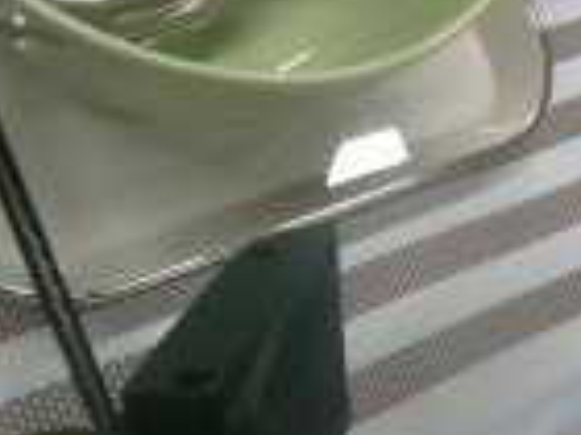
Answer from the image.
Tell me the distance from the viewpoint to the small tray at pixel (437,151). Close to 227mm.
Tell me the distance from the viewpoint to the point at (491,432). Close to 213mm.
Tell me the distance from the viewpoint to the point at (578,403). Close to 222mm.
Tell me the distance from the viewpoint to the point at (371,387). Close to 209mm.
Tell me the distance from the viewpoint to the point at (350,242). Close to 219mm.
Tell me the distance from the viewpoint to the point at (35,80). Close to 209mm.
